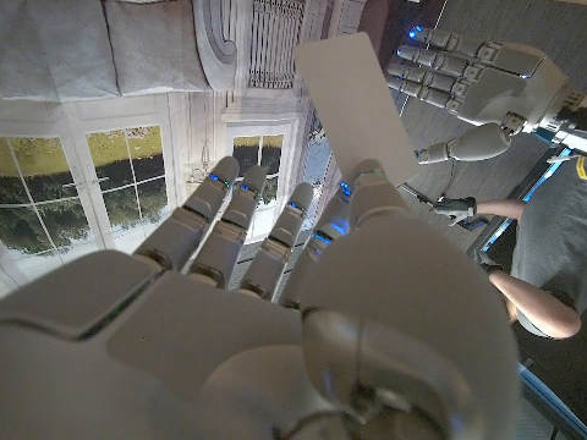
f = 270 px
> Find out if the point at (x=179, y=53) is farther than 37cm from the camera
Yes
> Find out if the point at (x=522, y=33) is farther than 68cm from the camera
Yes
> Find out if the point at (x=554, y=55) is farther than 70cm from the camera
Yes
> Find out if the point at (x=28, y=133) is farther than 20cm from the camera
Yes
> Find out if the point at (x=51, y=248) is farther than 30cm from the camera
Yes
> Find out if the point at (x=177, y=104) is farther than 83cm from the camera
No
